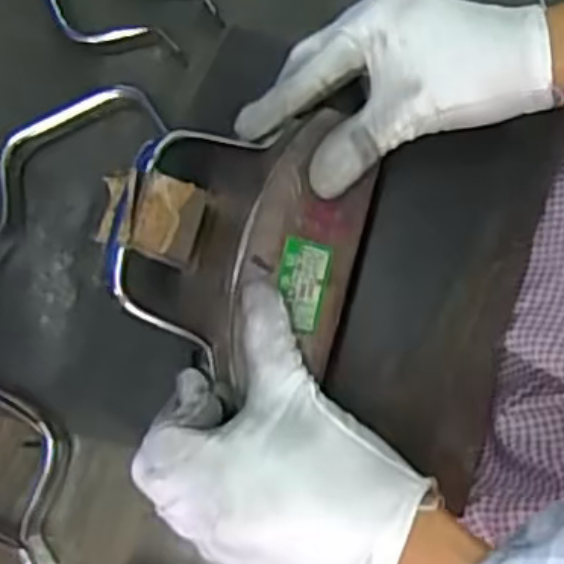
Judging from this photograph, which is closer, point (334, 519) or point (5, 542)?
point (334, 519)

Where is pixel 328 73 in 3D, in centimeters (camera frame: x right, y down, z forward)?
(2.0, -9.3, 39.0)

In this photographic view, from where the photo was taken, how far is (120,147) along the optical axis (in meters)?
0.472

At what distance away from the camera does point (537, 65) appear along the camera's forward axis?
14.42 inches

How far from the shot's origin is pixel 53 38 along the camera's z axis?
0.478 m

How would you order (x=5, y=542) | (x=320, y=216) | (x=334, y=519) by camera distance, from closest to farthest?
(x=334, y=519), (x=320, y=216), (x=5, y=542)

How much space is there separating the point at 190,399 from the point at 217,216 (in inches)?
3.19

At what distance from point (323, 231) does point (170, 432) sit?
0.352 ft

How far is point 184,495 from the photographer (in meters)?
0.364

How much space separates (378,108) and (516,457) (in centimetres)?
23.4

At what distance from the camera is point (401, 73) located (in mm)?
374

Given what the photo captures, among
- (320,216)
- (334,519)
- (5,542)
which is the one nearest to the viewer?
(334,519)

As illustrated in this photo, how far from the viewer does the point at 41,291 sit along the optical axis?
1.541 ft

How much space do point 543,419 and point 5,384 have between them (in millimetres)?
287

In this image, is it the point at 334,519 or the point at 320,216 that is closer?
the point at 334,519

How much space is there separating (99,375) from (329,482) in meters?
0.154

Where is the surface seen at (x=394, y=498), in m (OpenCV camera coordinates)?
(0.043, 0.081, 0.343)

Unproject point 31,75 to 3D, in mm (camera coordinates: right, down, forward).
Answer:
(-132, -110, 480)

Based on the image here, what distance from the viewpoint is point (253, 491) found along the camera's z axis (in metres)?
0.344

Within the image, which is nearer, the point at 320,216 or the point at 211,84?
the point at 320,216

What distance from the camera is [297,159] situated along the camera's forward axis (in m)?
0.389

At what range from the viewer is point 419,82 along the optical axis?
1.216 ft

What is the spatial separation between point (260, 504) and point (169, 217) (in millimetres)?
115
